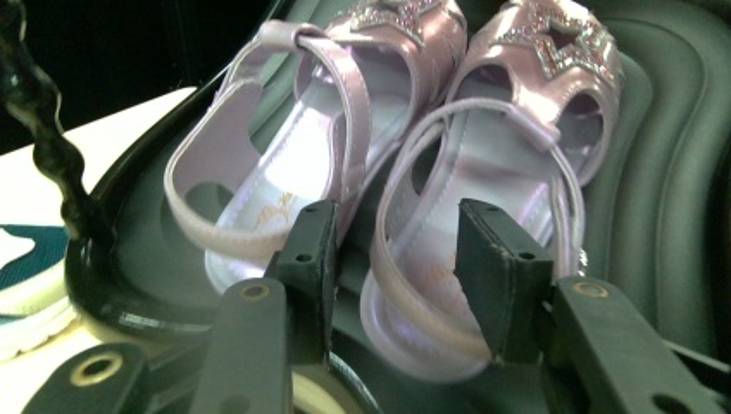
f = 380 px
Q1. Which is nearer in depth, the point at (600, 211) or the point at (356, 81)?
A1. The point at (356, 81)

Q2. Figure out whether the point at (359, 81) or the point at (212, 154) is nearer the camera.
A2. The point at (359, 81)

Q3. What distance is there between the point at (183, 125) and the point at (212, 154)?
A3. 3.3 in

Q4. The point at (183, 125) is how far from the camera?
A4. 8.2 in

